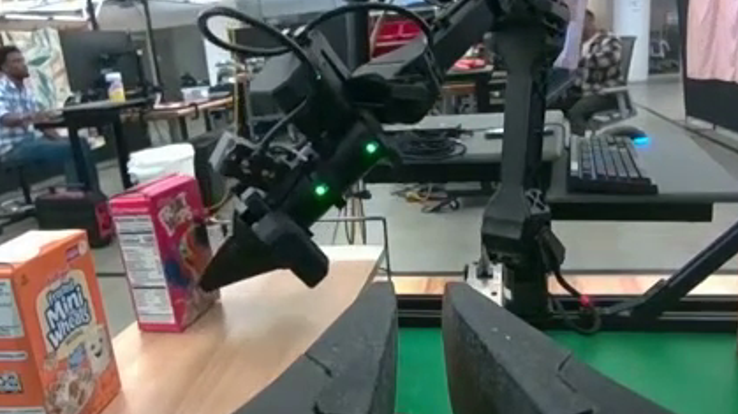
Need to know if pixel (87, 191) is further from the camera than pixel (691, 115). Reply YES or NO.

NO

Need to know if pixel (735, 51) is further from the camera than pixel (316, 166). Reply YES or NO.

YES

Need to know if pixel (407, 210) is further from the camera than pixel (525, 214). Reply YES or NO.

YES

